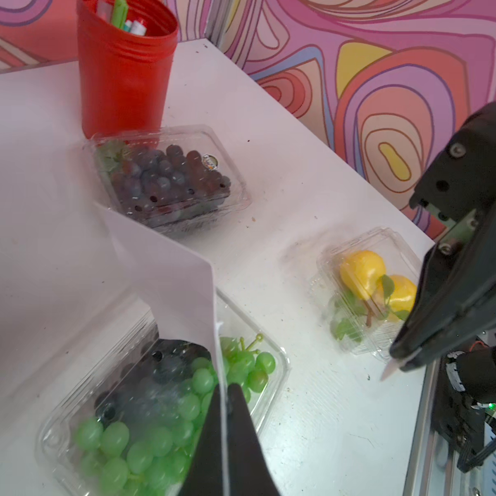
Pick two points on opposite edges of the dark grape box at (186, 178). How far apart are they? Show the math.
Real size ≈ 16.2 cm
Edge pixels: (103, 187), (239, 173)
Size in the image = √((239 − 103)² + (187 − 173)²) = 137 px
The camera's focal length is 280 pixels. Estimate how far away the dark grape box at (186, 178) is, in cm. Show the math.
Distance from the camera = focal length × real size / size in the image = 280 × 16.2 / 137 = 33.1 cm
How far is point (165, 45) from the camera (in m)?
0.300
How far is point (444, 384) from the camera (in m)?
0.381
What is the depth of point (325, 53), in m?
0.587
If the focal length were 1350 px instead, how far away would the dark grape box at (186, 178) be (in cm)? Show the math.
Distance from the camera = focal length × real size / size in the image = 1350 × 16.2 / 137 = 159.6 cm
